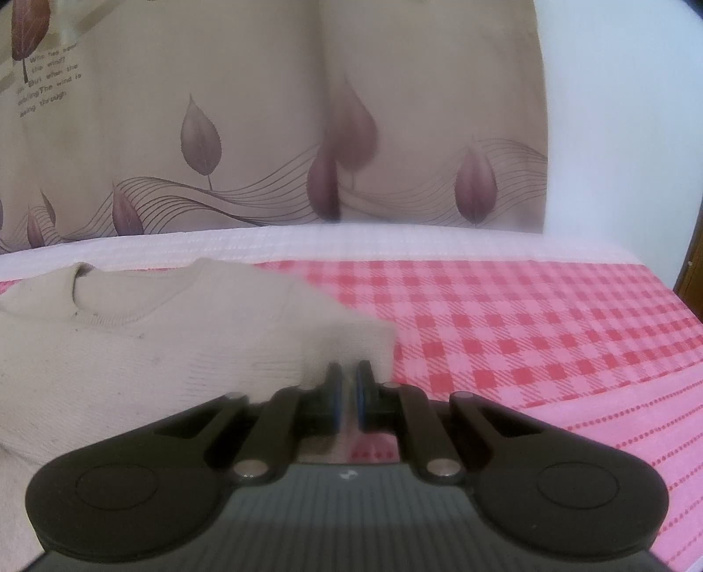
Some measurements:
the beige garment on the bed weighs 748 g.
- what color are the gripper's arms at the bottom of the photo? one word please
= black
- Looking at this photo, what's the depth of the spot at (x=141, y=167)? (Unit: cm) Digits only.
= 33.7
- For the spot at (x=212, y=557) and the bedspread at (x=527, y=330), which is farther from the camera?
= bedspread at (x=527, y=330)
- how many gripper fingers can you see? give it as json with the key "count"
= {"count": 2}
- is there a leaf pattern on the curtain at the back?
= yes, the curtain has leaf shapes on it.
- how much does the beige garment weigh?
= the beige garment weighs 748 g.
